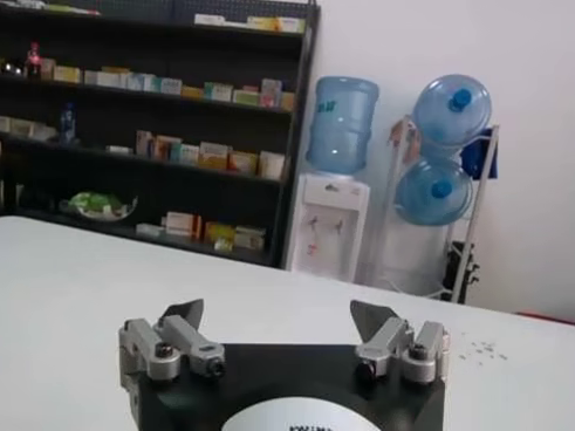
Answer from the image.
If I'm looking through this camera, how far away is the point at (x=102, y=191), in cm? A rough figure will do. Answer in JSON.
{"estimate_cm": 213}
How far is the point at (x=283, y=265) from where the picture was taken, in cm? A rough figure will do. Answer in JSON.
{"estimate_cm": 179}
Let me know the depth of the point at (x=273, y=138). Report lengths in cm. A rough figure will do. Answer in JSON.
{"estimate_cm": 198}
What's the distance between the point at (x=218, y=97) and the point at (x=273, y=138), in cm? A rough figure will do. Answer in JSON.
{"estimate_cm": 35}
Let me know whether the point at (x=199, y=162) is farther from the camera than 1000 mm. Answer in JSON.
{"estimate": true}
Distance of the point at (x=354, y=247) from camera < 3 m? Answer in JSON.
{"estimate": true}
